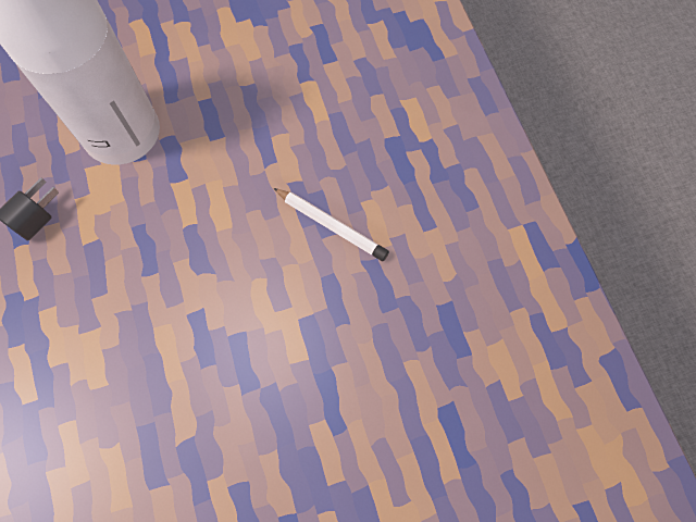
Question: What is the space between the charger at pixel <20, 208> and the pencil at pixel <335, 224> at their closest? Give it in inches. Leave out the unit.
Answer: 6

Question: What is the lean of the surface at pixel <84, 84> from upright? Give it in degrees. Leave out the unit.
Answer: 0

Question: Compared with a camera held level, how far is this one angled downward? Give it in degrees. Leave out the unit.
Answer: 71

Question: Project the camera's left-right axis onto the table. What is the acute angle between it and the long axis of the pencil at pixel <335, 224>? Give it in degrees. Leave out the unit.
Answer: 33

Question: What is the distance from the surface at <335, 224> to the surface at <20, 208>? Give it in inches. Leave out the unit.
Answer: 9

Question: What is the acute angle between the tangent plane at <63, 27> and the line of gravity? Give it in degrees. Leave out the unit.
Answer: 26

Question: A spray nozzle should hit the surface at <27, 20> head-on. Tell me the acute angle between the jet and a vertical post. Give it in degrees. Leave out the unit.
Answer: 64

